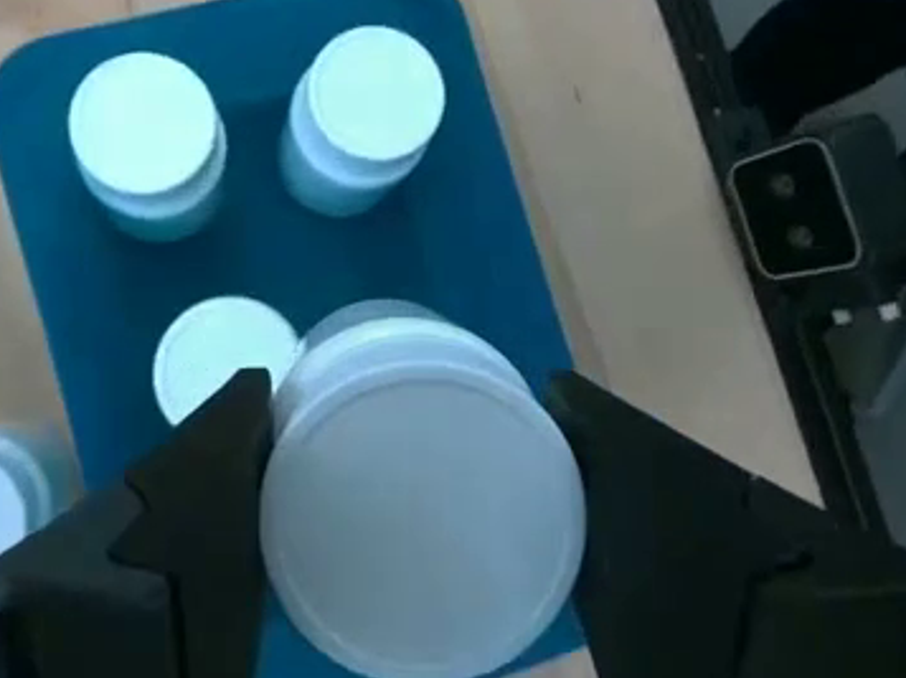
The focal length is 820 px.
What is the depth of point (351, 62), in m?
0.208
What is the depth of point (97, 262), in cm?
26.0
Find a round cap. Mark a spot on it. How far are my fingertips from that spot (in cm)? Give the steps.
Where the fingertips would meet: pixel (411, 408), depth ≈ 11.0 cm
Round cap: pixel (143, 118), depth ≈ 19.8 cm
Ahead = object depth − fingertip depth = 19.8 − 11.0 = 8.8 cm
Right of the fingertips ≈ -5.6 cm
Down from the fingertips ≈ -5.4 cm
Total distance = √(ahead² + right² + down²) = √(8.8² + (-5.6)² + (-5.4)²) = 11.7 cm
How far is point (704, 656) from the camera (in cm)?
6.7
